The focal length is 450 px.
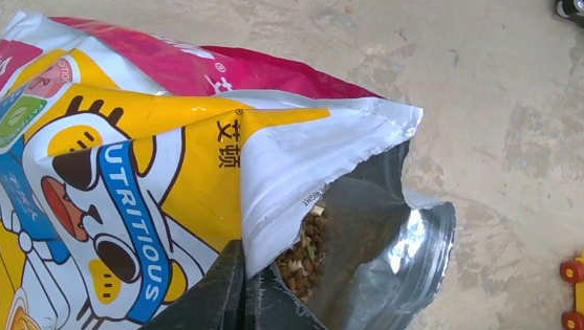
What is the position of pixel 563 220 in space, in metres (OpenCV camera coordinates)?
(0.337, 0.069, 0.569)

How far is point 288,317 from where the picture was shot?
8.5 centimetres

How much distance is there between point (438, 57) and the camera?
0.505 m

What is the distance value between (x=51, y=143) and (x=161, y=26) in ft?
0.865

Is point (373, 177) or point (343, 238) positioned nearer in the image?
point (373, 177)

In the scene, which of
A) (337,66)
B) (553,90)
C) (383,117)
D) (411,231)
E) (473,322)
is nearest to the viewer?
(383,117)

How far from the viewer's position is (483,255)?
0.527 m

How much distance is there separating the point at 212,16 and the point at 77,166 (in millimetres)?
293

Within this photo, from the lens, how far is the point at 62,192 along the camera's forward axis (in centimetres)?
17.0

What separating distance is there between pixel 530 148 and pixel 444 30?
0.586 ft

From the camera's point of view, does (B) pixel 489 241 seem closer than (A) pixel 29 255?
No

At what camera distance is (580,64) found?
0.577m

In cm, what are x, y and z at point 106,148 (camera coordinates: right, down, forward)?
(-6.6, -0.6, 15.6)

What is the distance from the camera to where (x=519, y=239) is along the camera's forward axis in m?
0.546

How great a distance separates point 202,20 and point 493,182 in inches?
14.57

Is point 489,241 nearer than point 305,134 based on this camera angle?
No

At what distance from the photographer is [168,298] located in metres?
0.164

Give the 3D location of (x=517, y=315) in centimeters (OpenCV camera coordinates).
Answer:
(27.1, 18.2, 54.6)

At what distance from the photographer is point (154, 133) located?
161mm

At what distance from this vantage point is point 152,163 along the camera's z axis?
0.153 meters

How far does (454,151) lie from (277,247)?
0.429 metres

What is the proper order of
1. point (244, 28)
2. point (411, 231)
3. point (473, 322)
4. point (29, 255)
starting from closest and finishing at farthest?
1. point (29, 255)
2. point (411, 231)
3. point (244, 28)
4. point (473, 322)

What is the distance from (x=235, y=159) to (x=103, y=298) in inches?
3.39
